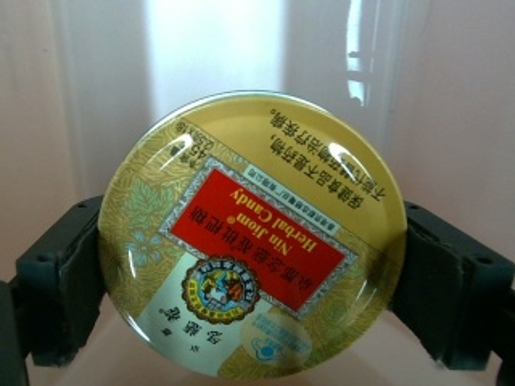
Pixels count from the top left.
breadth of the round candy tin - 6.2 cm
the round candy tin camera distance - 7.1 cm
